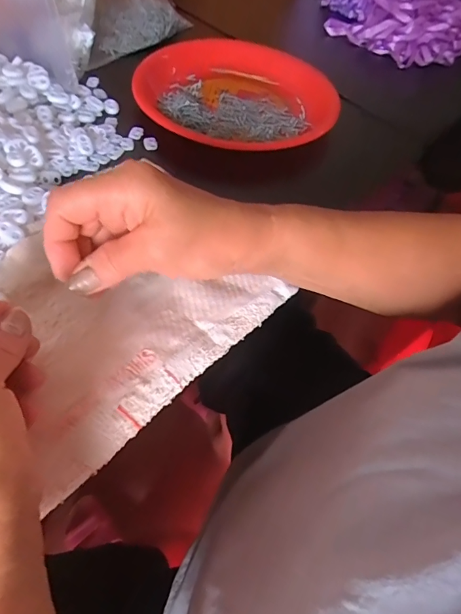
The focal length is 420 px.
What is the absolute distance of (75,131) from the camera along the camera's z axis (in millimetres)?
413

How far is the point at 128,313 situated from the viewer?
302 mm

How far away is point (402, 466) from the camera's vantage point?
0.209 meters

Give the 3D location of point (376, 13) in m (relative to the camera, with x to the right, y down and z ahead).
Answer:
(0.224, -0.449, 0.635)

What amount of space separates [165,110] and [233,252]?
0.284 metres

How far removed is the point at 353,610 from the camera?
0.168 metres

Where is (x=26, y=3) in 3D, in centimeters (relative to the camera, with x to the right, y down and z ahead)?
(-20.8, -30.9, 42.4)

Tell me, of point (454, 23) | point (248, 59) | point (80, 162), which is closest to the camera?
point (80, 162)

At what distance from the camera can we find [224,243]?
0.241 meters

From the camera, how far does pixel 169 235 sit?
0.745 ft

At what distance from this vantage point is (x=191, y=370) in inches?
11.22

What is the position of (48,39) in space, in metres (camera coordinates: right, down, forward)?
(-0.191, -0.280, 0.435)

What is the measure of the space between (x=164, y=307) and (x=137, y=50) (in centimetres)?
41.1

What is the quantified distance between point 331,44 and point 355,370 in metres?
0.504

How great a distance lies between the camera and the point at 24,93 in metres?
0.435

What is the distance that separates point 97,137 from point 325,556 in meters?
0.411

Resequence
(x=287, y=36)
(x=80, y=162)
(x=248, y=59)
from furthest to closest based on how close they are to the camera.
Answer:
(x=287, y=36)
(x=248, y=59)
(x=80, y=162)

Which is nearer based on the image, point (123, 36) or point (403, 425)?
point (403, 425)

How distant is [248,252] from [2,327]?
0.145 metres

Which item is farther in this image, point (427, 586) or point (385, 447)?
point (385, 447)

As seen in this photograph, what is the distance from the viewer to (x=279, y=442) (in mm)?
330

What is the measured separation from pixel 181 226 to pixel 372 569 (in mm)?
185

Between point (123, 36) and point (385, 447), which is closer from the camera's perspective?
point (385, 447)
